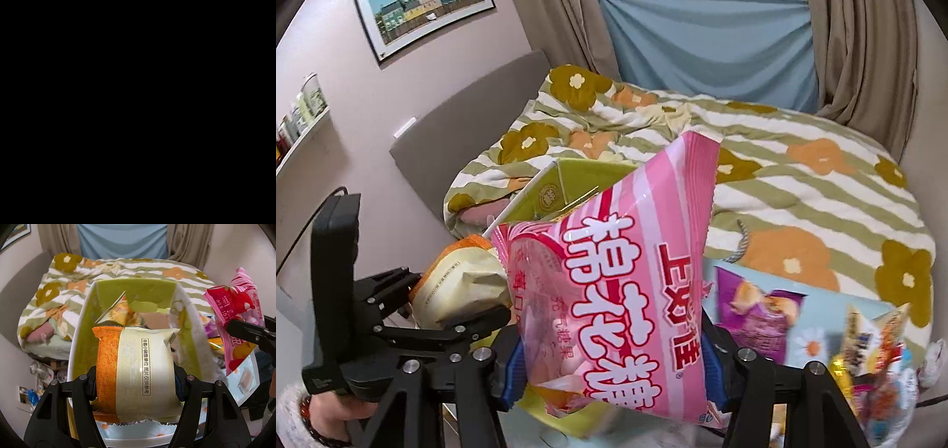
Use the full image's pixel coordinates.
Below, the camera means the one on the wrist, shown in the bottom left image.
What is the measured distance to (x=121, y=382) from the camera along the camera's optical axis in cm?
6.7

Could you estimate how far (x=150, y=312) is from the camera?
35.7 cm

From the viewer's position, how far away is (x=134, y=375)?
0.07 m

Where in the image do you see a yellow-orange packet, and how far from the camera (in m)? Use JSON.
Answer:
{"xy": [120, 310], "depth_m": 0.223}

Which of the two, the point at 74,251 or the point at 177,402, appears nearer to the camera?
the point at 177,402

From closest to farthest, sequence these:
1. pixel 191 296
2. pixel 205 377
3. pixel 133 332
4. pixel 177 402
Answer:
pixel 177 402, pixel 133 332, pixel 205 377, pixel 191 296

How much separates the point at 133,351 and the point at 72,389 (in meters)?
0.06

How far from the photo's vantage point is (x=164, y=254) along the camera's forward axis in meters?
1.22

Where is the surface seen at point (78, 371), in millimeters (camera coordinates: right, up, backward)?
(-103, -74, -154)

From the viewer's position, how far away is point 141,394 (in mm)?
63

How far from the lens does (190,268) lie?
3.160 feet

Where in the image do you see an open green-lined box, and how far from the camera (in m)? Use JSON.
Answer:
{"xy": [81, 327], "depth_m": 0.188}

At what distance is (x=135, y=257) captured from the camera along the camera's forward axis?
1260 mm

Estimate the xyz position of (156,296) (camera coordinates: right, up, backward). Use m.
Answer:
(0.061, 0.106, -0.321)

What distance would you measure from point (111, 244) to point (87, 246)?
0.34 meters

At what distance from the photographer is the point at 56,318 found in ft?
1.71

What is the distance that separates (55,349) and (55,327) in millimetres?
148

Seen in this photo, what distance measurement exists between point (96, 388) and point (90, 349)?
0.17 meters

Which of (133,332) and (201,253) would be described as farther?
(201,253)
